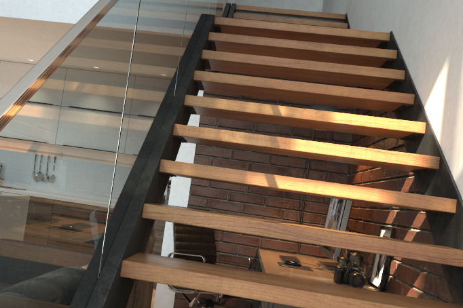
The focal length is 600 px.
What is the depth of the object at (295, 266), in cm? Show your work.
Opposite edges: (277, 263), (312, 269)
Actual size ~ 21.8 cm
Apparent size = sqrt((312 - 277)**2 + (269 - 263)**2) = 36 px
Distance from the camera = focal length * actual size / apparent size = 600 * 21.8 / 36 = 363.3 cm
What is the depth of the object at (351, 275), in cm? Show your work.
Opposite edges: (333, 277), (365, 277)
Actual size ~ 16.1 cm
Apparent size = 365 - 333 = 32 px
Distance from the camera = focal length * actual size / apparent size = 600 * 16.1 / 32 = 301.9 cm
